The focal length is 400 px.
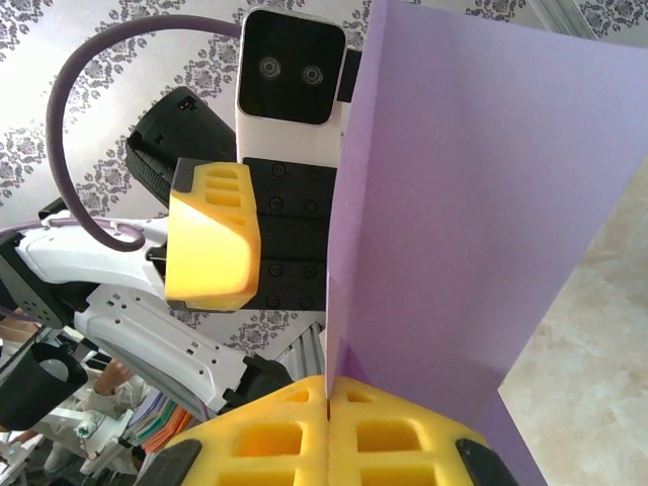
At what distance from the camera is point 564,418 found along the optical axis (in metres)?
0.320

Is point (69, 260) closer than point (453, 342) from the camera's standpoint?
No

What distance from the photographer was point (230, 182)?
0.455 feet

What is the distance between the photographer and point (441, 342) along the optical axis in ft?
0.366

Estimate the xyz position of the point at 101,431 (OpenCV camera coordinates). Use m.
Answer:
(-0.682, 0.566, 1.208)

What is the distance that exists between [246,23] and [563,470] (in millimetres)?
358

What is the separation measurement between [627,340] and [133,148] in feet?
1.310

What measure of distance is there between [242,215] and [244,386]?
1.316 ft

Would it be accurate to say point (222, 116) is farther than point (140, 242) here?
Yes

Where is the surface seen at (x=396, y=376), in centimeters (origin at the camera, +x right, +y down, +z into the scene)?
(2.1, 3.7, 11.5)

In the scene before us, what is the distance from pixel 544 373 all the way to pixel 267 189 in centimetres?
32.5

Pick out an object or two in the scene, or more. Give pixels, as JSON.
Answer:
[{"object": "paper plane", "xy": [476, 193]}]

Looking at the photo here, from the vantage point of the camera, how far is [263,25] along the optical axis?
0.518 ft

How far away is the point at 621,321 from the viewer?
1.125 feet

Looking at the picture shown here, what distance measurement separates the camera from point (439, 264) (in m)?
0.103

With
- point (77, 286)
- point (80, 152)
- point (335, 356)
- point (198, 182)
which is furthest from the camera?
point (80, 152)

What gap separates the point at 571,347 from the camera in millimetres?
360

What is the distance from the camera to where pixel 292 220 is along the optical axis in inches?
7.18
